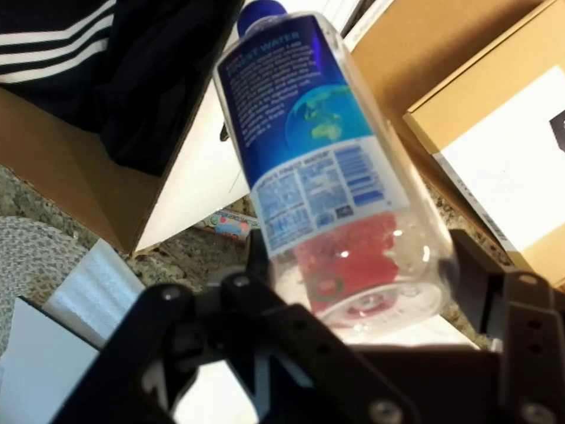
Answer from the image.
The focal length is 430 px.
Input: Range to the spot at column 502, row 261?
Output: 19.7 inches
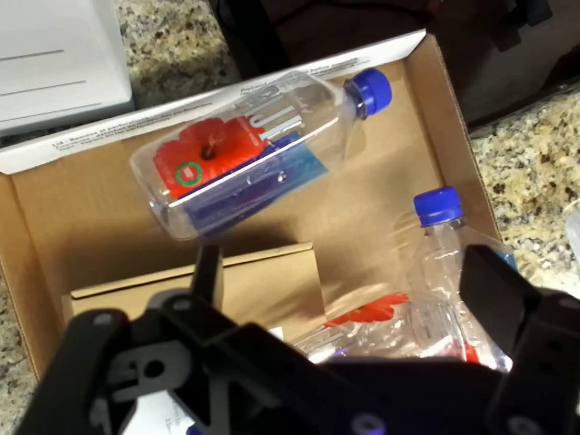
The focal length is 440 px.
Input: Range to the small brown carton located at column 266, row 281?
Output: 12.1 inches
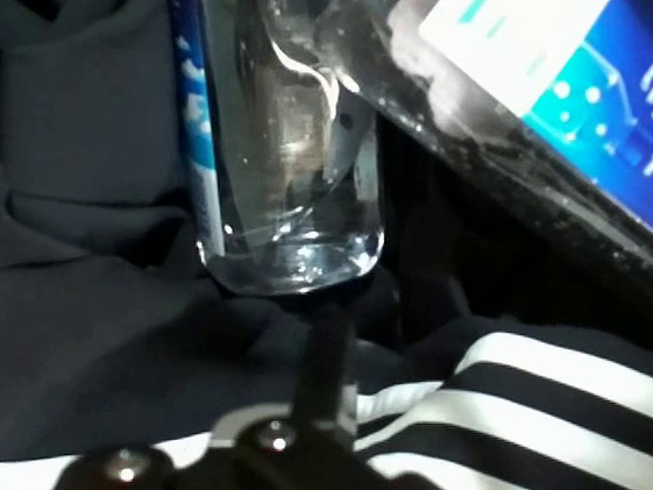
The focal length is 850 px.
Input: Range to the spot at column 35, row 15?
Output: 10.4 inches
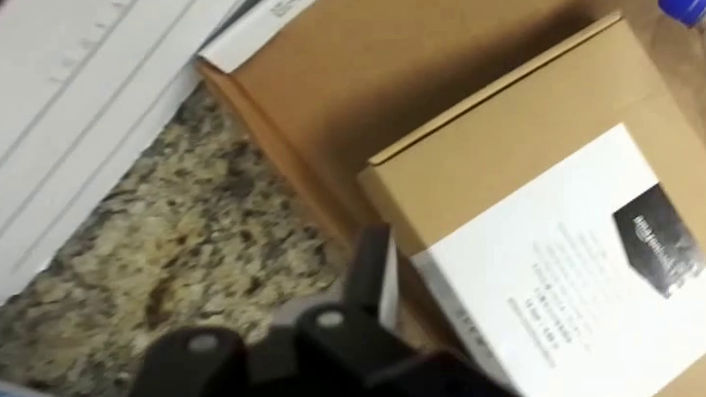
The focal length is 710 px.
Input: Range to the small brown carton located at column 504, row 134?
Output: 14.3 inches
